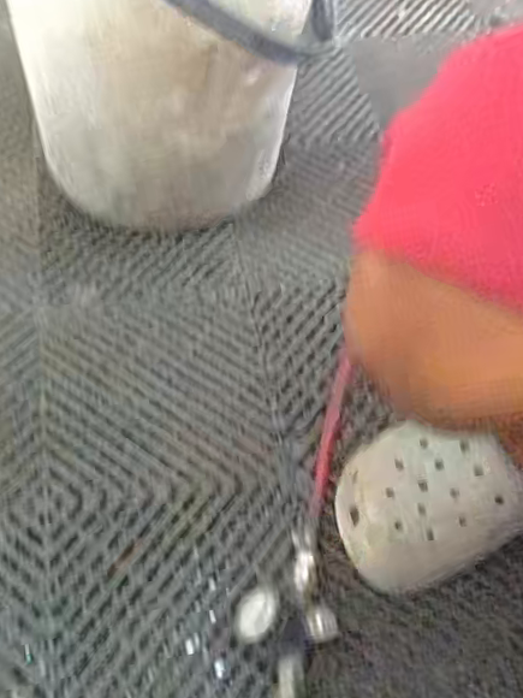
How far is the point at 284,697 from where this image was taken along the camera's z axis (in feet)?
1.456

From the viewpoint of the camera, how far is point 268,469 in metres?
0.585

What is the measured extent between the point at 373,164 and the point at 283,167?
0.113 meters

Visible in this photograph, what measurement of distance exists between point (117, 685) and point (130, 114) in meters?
0.461

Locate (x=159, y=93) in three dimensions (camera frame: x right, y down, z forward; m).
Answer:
(-0.089, -0.215, 0.576)

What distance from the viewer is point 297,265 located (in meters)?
0.720

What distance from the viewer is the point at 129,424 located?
0.586 meters

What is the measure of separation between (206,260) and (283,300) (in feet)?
0.301

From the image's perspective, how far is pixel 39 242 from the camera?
0.707 m

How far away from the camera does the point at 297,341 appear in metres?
0.666

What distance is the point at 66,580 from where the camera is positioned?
508 millimetres

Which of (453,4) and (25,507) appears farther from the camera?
(453,4)

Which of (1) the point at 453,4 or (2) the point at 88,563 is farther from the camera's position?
(1) the point at 453,4

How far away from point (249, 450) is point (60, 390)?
177mm

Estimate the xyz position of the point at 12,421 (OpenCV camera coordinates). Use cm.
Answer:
(-21.7, 6.4, 57.2)

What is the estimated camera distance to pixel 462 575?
0.560 m

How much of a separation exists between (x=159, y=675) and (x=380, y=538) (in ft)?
0.630

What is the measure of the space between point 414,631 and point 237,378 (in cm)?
26.0

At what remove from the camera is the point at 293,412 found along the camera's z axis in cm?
62.0

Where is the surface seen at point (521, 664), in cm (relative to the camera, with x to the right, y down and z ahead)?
(20.0, 24.7, 53.4)
